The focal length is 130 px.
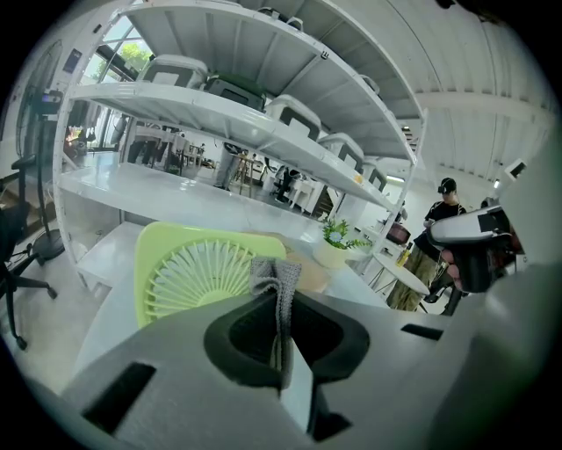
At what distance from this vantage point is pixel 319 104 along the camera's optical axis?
2.240 ft

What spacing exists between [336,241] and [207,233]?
0.371 metres

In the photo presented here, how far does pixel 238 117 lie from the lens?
0.320m

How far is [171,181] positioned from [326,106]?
1.103 m

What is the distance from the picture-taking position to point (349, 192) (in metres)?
1.040

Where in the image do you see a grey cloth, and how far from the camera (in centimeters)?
(278, 289), 9.0 centimeters

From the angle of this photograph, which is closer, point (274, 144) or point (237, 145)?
point (274, 144)

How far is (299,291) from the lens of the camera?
0.303ft

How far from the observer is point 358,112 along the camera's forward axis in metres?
0.584

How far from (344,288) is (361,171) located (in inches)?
31.21

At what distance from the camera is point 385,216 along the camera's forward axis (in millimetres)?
3579

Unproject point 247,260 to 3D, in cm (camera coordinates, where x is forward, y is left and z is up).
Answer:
(11.3, 2.9, -3.3)

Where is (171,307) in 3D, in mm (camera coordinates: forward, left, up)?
(74, 83, -64)

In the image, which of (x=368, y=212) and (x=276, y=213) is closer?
(x=276, y=213)

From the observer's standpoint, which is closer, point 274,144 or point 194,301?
point 194,301

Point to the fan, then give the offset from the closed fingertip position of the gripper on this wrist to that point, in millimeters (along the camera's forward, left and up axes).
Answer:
[196,272], offset (-22, 72, 16)

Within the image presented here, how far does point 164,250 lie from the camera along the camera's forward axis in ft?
0.252

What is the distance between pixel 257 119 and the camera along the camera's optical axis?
341 millimetres

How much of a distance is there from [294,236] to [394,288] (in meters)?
1.637
